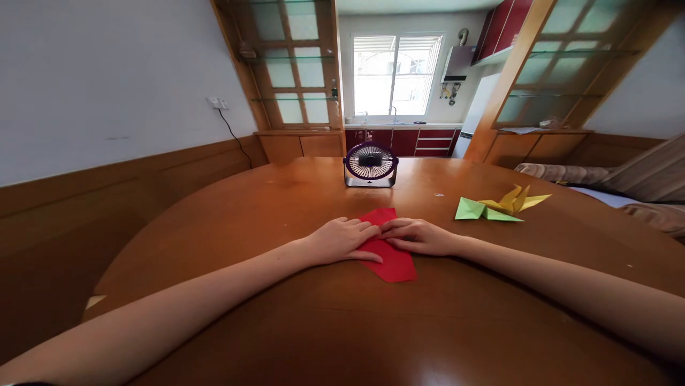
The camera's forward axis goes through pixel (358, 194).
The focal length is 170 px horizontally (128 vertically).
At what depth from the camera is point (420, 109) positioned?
322.1cm

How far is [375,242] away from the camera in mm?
309

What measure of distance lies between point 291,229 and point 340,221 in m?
0.125

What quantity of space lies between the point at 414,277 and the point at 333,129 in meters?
1.860

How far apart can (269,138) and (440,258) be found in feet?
6.448

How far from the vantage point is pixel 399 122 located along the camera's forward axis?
3.114 m

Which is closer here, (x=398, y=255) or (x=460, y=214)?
(x=398, y=255)

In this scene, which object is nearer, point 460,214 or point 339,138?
point 460,214

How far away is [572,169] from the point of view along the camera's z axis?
1.332m

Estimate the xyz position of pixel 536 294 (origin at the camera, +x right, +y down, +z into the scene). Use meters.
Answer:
(0.227, 0.169, 0.217)

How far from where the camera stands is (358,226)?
0.287m

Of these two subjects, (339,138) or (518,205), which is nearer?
(518,205)

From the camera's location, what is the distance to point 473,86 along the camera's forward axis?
2.914 metres

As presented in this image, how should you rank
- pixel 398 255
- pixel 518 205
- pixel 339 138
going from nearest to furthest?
pixel 398 255 → pixel 518 205 → pixel 339 138

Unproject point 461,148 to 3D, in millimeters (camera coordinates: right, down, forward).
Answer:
(1477, -871, 2446)

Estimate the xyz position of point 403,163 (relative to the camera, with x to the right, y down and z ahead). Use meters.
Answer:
(1.198, -1.090, 4.508)

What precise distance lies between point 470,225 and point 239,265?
407 mm

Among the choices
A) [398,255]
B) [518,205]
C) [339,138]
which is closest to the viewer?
[398,255]

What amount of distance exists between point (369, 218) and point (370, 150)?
0.911 ft

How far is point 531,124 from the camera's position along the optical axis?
1.804m

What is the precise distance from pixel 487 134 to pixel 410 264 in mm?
2085

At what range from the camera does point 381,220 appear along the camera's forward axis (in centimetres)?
37.7

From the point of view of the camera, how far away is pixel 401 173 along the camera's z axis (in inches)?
160.16
